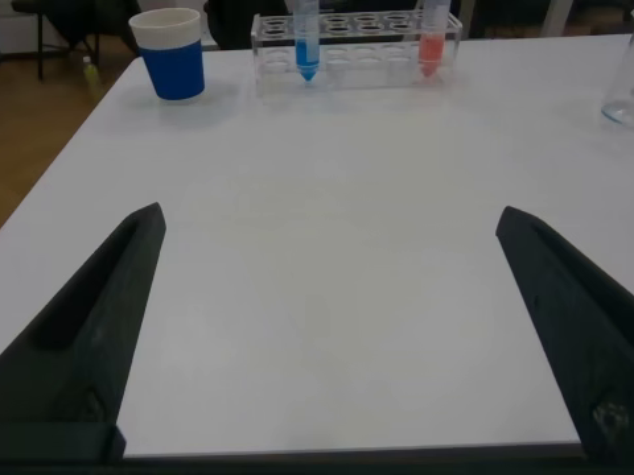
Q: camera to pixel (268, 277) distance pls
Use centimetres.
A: 29.8 cm
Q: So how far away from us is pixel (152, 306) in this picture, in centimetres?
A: 27.9 cm
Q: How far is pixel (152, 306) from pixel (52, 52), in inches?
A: 121.7 in
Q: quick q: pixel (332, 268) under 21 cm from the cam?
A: no
